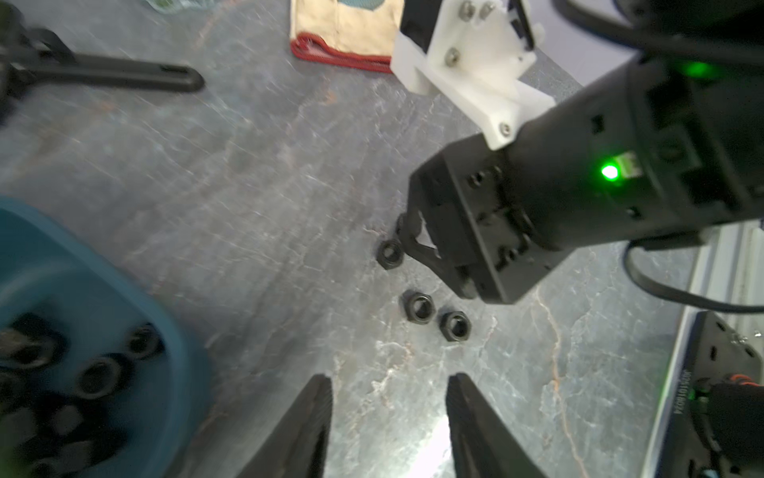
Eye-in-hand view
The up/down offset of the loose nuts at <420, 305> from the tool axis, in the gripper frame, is 5.5 cm down.
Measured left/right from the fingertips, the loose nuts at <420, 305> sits 2.9 cm right.
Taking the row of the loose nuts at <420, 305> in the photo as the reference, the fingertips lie below it.
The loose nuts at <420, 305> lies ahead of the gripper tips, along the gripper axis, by 10.5 cm.
